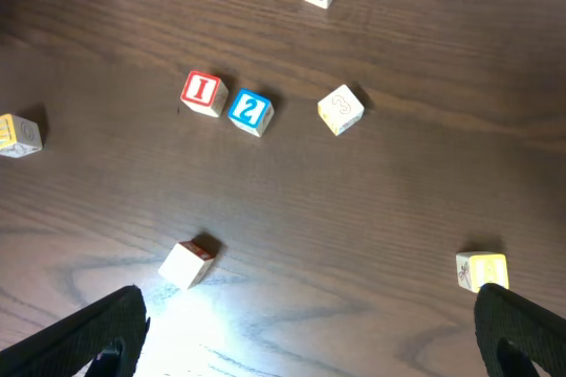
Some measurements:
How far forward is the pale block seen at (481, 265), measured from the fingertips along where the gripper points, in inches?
Estimated 6.2 in.
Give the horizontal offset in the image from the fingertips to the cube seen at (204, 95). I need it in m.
0.093 m left, roughly.
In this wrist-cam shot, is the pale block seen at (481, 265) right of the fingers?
yes
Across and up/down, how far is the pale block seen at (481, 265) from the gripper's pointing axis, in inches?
Move the gripper 5.7 in right and 4.1 in down.
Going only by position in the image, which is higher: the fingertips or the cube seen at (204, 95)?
In the image, the cube seen at (204, 95) appears higher than the fingertips.
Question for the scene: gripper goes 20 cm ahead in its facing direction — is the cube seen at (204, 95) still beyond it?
yes
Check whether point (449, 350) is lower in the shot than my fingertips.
Yes.
